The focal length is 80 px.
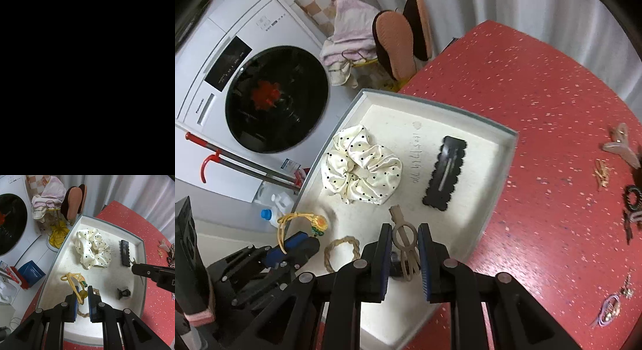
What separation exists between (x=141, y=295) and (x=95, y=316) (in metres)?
0.155

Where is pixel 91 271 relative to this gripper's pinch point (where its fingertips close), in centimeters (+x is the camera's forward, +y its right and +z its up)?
(5.4, 1.5, 2.2)

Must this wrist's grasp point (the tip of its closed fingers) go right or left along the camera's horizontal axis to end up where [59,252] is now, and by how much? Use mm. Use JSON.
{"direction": "left", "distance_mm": 50}

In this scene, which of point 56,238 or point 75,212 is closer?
point 75,212

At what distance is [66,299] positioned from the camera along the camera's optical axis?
0.090 meters

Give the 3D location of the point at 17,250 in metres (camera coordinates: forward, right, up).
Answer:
(0.597, -0.674, 0.129)

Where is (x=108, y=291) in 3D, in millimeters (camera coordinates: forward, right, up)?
(170, 47, -62)

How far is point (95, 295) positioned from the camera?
9.8 centimetres

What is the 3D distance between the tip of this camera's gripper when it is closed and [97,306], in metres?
0.054

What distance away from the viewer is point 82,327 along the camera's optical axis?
5.23 inches

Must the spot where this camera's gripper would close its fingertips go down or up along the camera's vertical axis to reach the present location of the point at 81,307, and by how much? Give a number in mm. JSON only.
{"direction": "down", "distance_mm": 47}

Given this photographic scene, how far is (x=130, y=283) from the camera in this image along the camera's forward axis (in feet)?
0.615

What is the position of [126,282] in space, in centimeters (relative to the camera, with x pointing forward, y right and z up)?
(18.6, 9.8, -4.9)

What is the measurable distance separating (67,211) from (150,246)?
48.1 centimetres

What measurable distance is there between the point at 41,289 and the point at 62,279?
0.181 ft

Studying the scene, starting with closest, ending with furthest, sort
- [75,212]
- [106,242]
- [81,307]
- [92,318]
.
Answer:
1. [92,318]
2. [81,307]
3. [106,242]
4. [75,212]

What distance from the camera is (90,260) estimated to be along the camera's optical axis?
0.503 ft

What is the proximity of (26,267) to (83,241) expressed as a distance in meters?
0.804

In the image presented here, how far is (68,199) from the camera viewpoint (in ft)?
1.140

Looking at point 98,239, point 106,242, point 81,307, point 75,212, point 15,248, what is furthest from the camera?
point 15,248

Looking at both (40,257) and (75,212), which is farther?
(40,257)

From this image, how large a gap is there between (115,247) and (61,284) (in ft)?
0.557

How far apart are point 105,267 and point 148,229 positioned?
37.0cm

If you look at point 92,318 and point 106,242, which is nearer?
point 92,318

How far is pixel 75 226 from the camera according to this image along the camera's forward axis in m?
0.207

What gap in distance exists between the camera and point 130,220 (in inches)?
12.60

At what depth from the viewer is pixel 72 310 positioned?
0.238 feet
